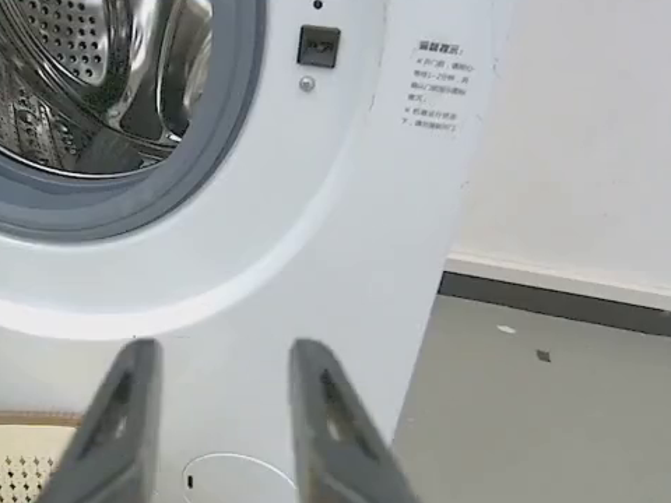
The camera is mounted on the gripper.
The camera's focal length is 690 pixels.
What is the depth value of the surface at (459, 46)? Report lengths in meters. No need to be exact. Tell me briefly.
The surface at (459, 46) has a depth from the camera of 0.38 meters.
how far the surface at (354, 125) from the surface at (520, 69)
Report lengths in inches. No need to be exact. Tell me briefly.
The real-world distance between the surface at (354, 125) and the surface at (520, 69) is approximately 21 inches.
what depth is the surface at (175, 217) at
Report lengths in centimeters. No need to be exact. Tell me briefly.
The surface at (175, 217) appears at a camera distance of 48 centimeters.
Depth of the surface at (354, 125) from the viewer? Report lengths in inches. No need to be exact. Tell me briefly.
From the lens, the surface at (354, 125) is about 17 inches away.
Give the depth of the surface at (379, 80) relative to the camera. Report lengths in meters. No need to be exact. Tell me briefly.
From the viewpoint of this photo, the surface at (379, 80) is 0.40 meters away.
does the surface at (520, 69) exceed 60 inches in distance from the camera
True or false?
False
